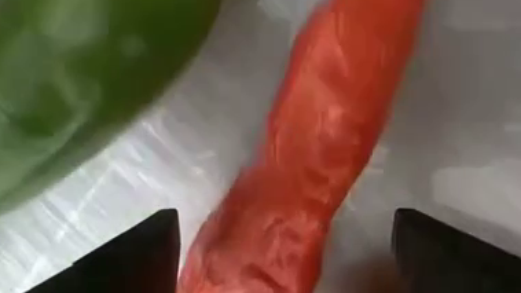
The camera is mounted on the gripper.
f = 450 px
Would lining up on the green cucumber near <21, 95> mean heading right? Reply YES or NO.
NO.
